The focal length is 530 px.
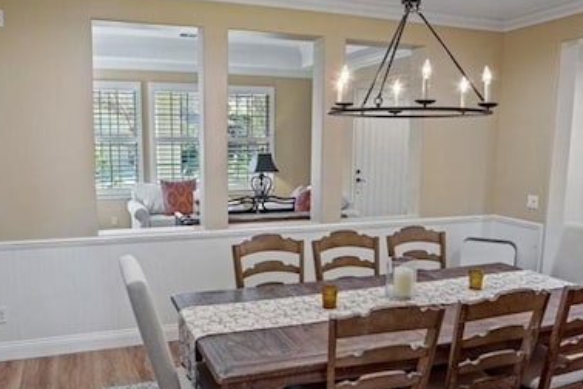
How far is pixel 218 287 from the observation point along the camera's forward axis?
4088 millimetres

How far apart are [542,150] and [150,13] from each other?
331cm

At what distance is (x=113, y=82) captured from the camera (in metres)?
7.89

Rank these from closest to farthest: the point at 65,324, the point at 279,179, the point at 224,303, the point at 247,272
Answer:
1. the point at 224,303
2. the point at 247,272
3. the point at 65,324
4. the point at 279,179

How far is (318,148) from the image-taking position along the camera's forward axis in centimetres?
443

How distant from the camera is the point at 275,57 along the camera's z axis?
8390mm

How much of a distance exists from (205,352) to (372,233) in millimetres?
2768

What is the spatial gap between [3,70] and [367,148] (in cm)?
471

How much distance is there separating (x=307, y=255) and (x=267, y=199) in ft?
9.56

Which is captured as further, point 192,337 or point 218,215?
point 218,215

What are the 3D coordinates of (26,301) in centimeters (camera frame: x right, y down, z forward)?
(-184, 75, 363)

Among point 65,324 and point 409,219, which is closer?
point 65,324

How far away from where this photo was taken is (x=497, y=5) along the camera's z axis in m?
4.35

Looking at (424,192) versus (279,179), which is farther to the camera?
(279,179)

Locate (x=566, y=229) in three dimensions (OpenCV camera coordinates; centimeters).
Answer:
(179, 23, 351)

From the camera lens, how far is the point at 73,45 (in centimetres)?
362

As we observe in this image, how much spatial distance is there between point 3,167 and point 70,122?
52 centimetres

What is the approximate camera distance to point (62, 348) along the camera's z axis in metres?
3.73

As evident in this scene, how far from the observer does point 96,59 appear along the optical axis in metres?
7.64

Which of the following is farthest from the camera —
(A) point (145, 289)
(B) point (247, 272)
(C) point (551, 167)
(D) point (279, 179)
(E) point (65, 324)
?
(D) point (279, 179)

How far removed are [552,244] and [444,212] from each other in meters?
0.93

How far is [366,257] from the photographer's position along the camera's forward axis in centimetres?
465

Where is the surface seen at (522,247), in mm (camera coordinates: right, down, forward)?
(2027, 475, 4737)
